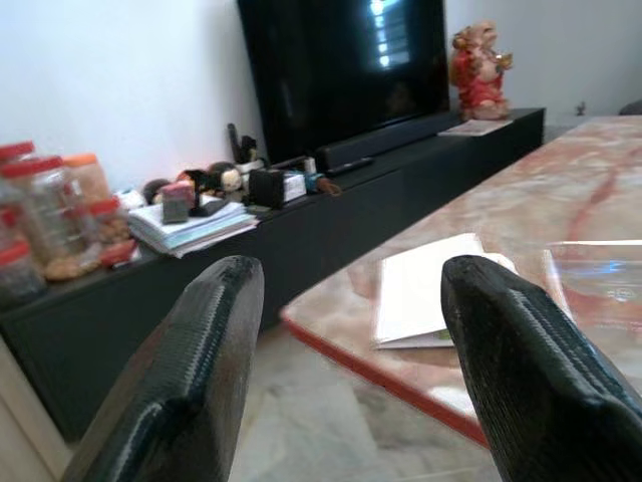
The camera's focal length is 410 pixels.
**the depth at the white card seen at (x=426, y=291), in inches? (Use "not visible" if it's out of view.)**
12.1 in.

